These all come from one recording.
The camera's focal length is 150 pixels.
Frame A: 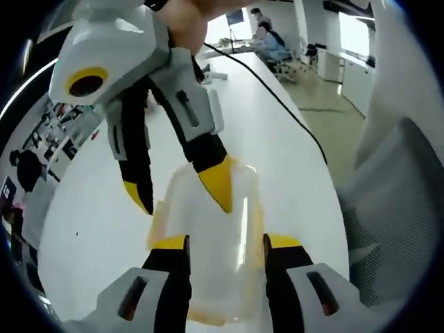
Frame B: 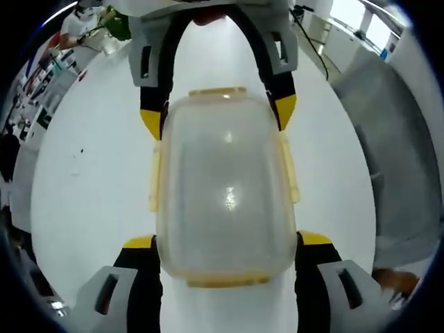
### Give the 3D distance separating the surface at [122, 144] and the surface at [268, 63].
~24.8 cm

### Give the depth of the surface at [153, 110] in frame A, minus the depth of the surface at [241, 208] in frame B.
40.6 cm

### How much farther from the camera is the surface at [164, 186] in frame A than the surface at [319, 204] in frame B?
10.1 cm

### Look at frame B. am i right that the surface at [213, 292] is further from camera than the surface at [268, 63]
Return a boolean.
true

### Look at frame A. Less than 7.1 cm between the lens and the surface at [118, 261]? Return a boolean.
false

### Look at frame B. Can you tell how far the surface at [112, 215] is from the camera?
~16.9 cm

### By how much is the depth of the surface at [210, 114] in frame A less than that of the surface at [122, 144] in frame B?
11.4 cm

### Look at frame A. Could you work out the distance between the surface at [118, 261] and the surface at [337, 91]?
~351.8 cm

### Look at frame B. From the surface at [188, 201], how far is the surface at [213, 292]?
~12.6 cm

